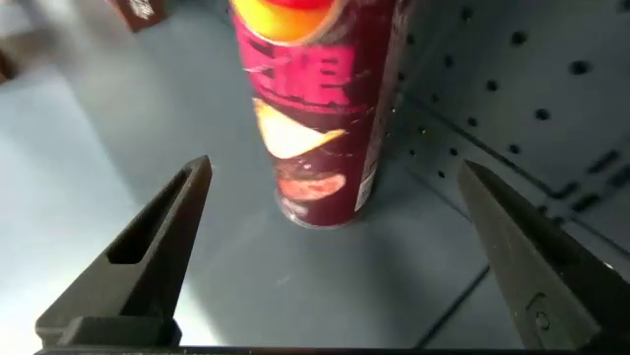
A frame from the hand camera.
Please determine how far apart the point at x=70, y=107 and the point at x=97, y=25 are. Report lengths in cm. Return JSON. Answer: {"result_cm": 15.0}
Which lies at a shorter distance from the camera: the point at x=544, y=88 or the point at x=357, y=224? Return JSON. Answer: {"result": "point at x=544, y=88"}
how far the point at x=544, y=88 from the point at x=554, y=309
Report lengths in cm. Return JSON. Answer: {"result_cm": 12.4}
Which one's nearer, the point at x=97, y=25 or the point at x=70, y=107? Return JSON. Answer: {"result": "point at x=70, y=107"}
The point at x=554, y=309 and the point at x=226, y=121: which one is nearer to the camera? Return JSON. Answer: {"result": "point at x=554, y=309"}
How far is the point at x=520, y=272 from me, looking through this camera? Report lengths in cm. Return JSON. Answer: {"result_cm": 8.6}
